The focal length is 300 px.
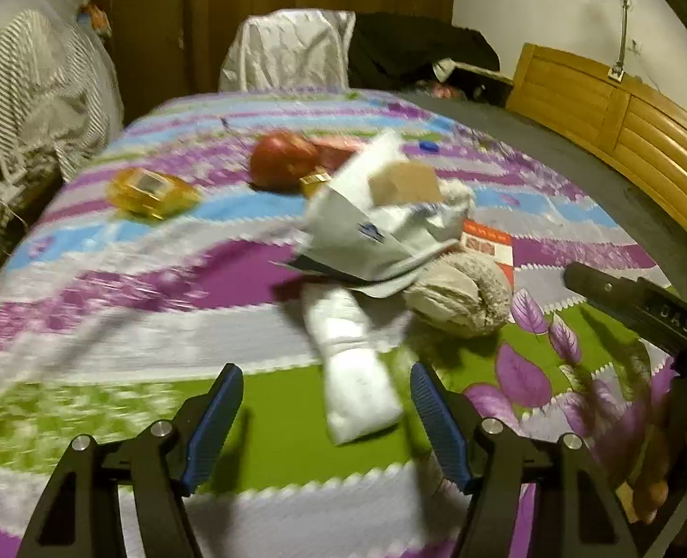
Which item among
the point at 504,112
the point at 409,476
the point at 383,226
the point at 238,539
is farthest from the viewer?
the point at 504,112

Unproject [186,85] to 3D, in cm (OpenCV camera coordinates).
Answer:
(-122.9, -158.2, 178.0)

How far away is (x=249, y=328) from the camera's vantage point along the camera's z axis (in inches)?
6.35

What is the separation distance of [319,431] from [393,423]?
0.033 m

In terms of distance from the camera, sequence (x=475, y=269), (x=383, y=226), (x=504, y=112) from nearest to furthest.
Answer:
(x=475, y=269) < (x=383, y=226) < (x=504, y=112)

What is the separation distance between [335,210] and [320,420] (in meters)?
0.106

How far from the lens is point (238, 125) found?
0.530 metres

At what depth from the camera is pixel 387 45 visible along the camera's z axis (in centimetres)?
136.5

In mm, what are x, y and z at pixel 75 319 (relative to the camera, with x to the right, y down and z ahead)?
(-183, 25, 142)

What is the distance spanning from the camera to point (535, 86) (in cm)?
118.4

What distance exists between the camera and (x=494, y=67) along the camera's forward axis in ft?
4.548

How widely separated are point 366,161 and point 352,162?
0.012m

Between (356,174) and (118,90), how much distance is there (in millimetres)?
2355

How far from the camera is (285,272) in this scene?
0.649ft

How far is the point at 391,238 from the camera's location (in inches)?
7.00

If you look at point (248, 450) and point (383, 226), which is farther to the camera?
point (383, 226)

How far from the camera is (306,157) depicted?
0.983 ft

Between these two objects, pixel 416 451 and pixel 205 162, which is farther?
pixel 205 162

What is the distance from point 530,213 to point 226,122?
1.960 ft

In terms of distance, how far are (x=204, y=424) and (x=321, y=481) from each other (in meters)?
0.060

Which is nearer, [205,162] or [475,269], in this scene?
[475,269]

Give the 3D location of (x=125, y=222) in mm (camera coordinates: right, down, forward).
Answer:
(-221, -61, 241)

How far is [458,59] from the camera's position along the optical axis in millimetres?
1293
